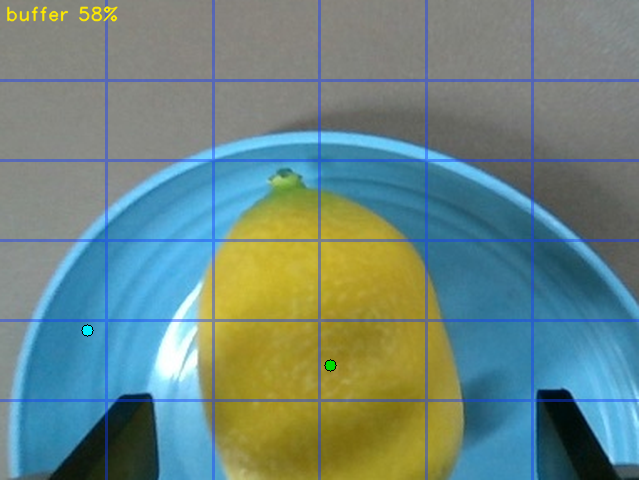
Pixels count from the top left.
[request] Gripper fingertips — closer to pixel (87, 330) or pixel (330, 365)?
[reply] pixel (330, 365)
